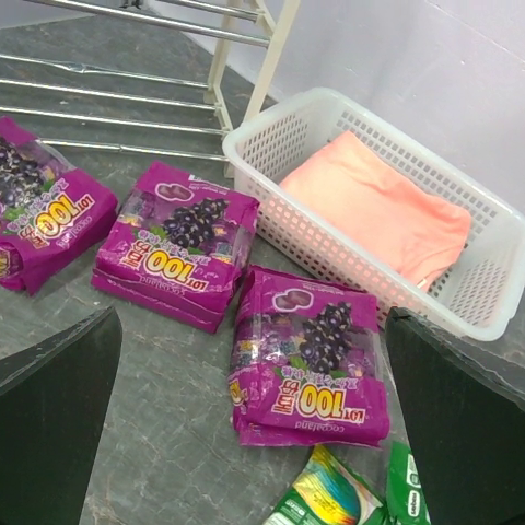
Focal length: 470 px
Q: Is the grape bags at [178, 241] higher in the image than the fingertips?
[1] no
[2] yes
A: [2]
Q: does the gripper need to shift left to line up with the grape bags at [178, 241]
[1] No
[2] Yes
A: [2]
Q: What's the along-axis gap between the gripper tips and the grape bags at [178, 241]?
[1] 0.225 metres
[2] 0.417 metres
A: [1]
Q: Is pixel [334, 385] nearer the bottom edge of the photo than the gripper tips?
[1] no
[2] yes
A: [2]
